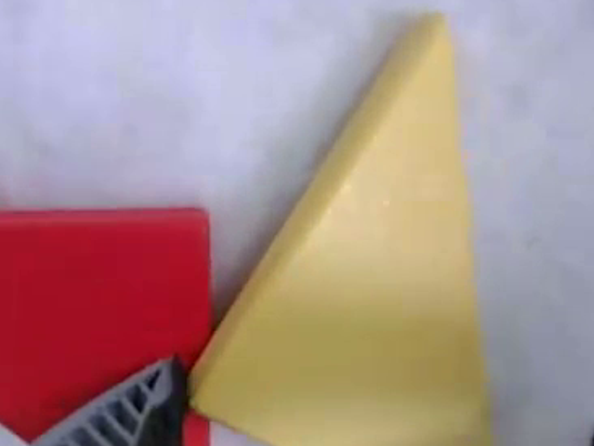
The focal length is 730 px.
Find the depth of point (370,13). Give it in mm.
111 millimetres
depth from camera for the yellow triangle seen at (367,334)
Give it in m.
0.116 metres
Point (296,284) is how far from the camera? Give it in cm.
11.2 centimetres
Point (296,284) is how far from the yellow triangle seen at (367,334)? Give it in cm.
1.5 centimetres
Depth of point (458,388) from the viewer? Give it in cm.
12.2 centimetres
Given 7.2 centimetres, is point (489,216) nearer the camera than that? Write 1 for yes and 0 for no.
0
